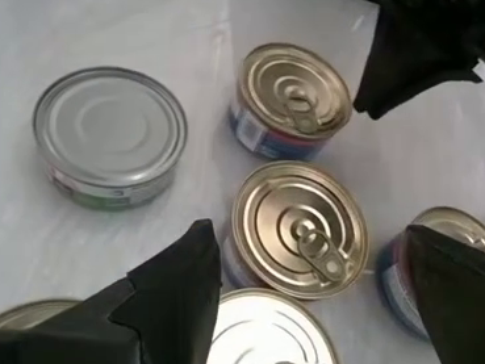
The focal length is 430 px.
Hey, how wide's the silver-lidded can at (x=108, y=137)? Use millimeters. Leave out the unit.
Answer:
82
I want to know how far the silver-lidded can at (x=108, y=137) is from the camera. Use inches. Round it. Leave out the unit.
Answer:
10
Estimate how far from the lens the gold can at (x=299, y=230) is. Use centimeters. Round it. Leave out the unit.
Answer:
25
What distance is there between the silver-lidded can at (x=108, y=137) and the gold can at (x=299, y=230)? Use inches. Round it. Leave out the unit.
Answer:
5
